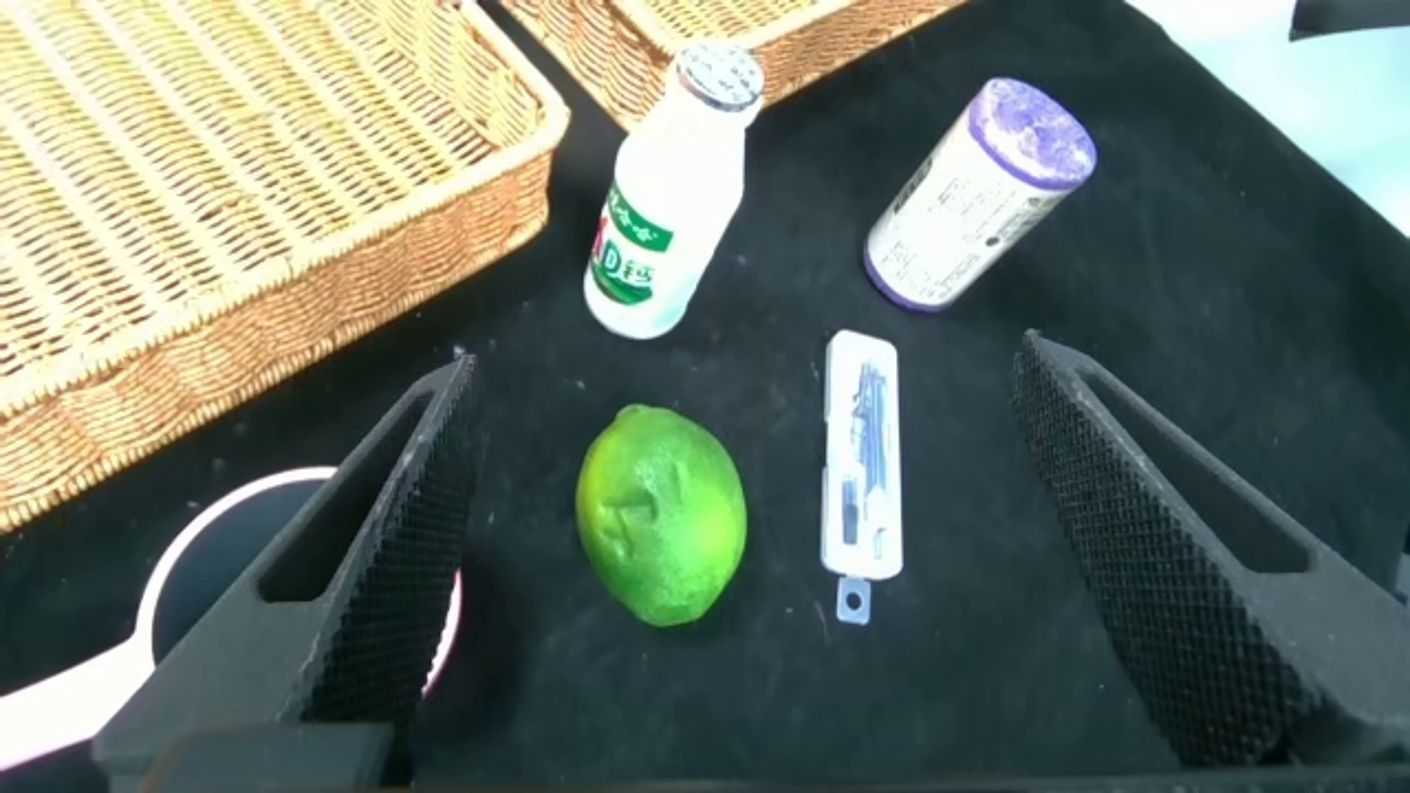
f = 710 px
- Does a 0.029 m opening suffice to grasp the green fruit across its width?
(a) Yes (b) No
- b
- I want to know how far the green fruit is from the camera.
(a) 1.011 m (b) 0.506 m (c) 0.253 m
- c
